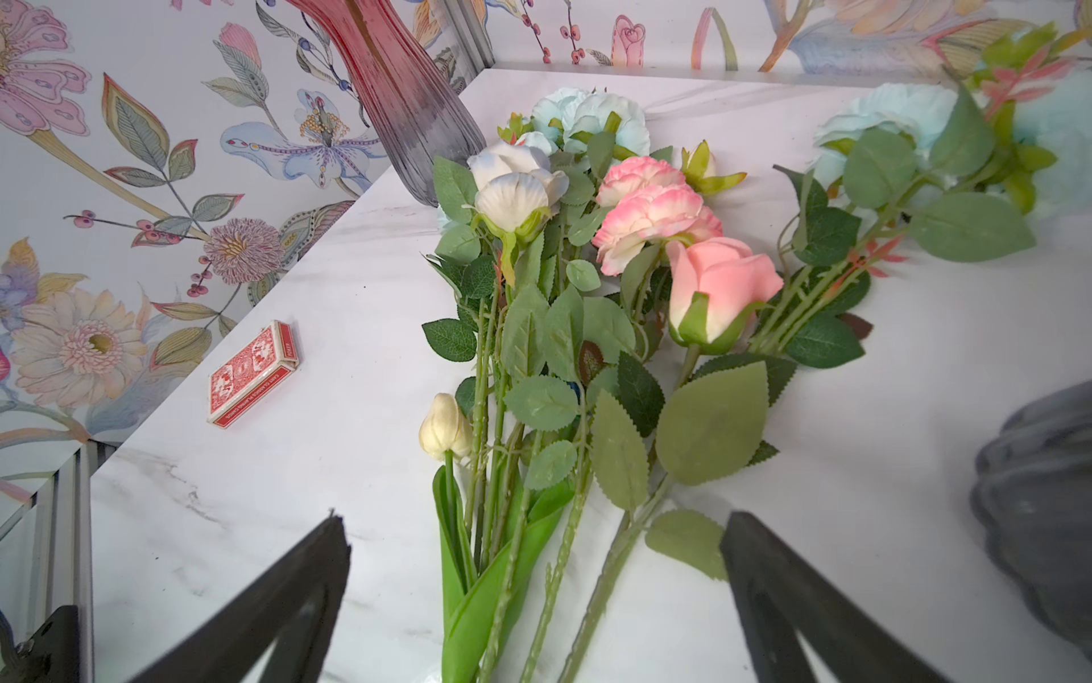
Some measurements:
- Imagine arms parked at each side of the frame. Which arm, left or right, would need to stretch less to reach the bloom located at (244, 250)?
- Left.
- A tray lid slides in from the camera's right side. Which is hidden first: the bloom or the pink rose located at (661, 212)?
- The pink rose.
- If a photographer sorted just the pink rose located at (661, 212) and the bloom into near and far layers, would the bloom go in the background or the foreground?
- The background.
